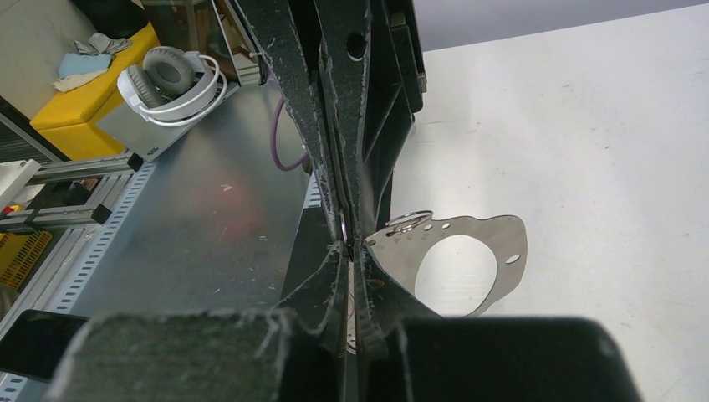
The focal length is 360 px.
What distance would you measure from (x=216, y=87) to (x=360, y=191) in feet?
2.294

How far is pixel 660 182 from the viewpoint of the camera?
0.403 metres

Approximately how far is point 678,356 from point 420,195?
0.957 ft

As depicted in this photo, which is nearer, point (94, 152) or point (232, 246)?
point (232, 246)

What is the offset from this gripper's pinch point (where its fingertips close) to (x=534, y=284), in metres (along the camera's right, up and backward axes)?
(0.186, -0.065, -0.220)

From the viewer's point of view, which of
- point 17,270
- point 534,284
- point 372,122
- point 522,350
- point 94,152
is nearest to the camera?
point 522,350

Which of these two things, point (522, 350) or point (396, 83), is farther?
point (396, 83)

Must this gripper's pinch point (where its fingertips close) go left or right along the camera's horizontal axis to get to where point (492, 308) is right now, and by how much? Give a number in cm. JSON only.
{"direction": "right", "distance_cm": 14.1}

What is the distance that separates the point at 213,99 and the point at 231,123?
2.84 inches

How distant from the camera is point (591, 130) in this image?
473 millimetres

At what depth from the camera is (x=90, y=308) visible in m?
0.505

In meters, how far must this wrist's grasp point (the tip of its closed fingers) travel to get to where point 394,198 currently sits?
0.341

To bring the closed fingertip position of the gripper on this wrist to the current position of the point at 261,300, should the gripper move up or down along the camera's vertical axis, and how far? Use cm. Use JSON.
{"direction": "down", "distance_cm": 10.0}

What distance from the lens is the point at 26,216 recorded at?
25.73 inches

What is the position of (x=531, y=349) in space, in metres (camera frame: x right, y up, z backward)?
(0.015, -0.013, -0.031)

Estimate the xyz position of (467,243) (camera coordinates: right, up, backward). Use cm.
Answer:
(13.0, -4.5, -41.7)

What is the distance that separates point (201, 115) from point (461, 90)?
1.602ft

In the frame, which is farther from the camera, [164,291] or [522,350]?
[164,291]

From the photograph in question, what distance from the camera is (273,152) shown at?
60.2 centimetres

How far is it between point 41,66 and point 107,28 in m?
0.527

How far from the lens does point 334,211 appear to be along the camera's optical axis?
13.8 cm

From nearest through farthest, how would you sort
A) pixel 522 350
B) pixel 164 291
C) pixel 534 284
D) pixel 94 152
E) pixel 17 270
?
1. pixel 522 350
2. pixel 534 284
3. pixel 164 291
4. pixel 17 270
5. pixel 94 152

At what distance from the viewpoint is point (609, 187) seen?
1.364 feet

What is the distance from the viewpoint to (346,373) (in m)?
0.088

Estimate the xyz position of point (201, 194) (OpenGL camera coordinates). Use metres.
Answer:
(-0.255, 0.015, -0.595)

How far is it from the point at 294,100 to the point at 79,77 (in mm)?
2797

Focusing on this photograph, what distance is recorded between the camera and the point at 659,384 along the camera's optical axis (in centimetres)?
29.5
